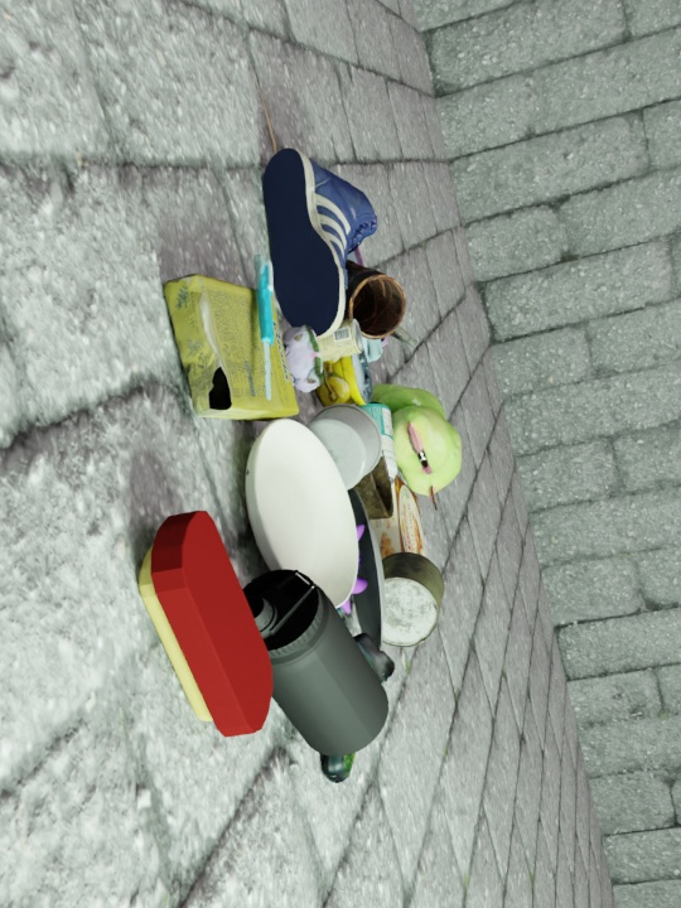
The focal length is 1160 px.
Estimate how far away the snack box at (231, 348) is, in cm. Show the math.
Opposite edges: (209, 276), (248, 420)
Real size parallel to the image plane ≈ 13.0 cm
Apparent size = √((248 − 209)² + (420 − 276)²) = 149 px
Depth = focal length × real size / apparent size = 1160 × 13.0 / 149 = 101.2 cm
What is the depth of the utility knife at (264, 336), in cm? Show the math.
Opposite edges: (262, 256), (271, 399)
Real size parallel to the image plane ≈ 12.6 cm
Apparent size = √((271 − 262)² + (399 − 256)²) = 143 px
Depth = focal length × real size / apparent size = 1160 × 12.6 / 143 = 102.2 cm
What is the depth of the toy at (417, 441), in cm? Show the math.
Opposite edges: (388, 384), (431, 499)
Real size parallel to the image plane ≈ 16.3 cm
Apparent size = √((431 − 388)² + (499 − 384)²) = 123 px
Depth = focal length × real size / apparent size = 1160 × 16.3 / 123 = 153.7 cm
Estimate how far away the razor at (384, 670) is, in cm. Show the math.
Opposite edges: (373, 640), (333, 782)
Real size parallel to the image plane ≈ 14.4 cm
Apparent size = √((373 − 333)² + (782 − 640)²) = 148 px
Depth = focal length × real size / apparent size = 1160 × 14.4 / 148 = 112.9 cm
